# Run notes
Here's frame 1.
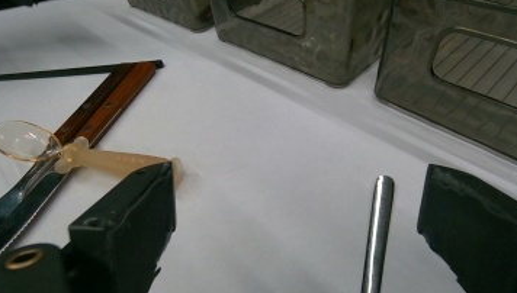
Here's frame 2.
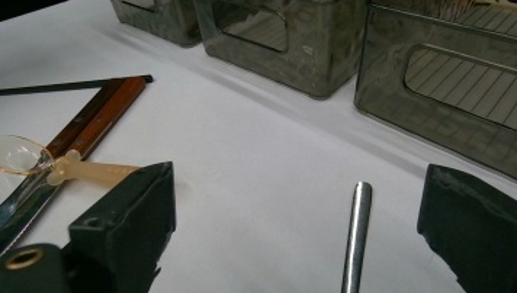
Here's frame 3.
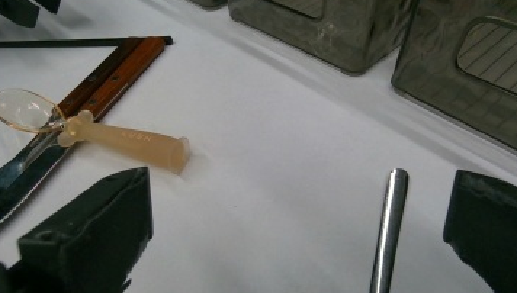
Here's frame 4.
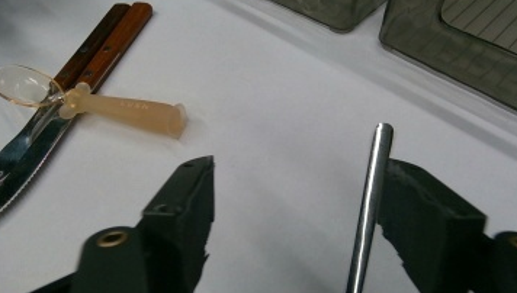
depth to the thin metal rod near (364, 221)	0.148 meters
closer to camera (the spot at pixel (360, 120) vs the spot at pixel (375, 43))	the spot at pixel (360, 120)
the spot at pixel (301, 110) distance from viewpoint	0.192 meters
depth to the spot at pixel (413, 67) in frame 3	0.192 meters
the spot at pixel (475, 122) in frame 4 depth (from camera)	0.173 meters
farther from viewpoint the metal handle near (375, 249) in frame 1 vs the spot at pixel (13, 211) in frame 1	the spot at pixel (13, 211) in frame 1
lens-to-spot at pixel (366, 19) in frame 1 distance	0.212 meters
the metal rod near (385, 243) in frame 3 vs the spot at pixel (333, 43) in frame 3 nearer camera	the metal rod near (385, 243) in frame 3
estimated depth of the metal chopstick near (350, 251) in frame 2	0.156 meters
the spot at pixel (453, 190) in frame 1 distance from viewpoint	0.080 meters
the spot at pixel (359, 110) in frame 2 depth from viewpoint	0.232 meters
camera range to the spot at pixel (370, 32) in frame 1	0.224 meters
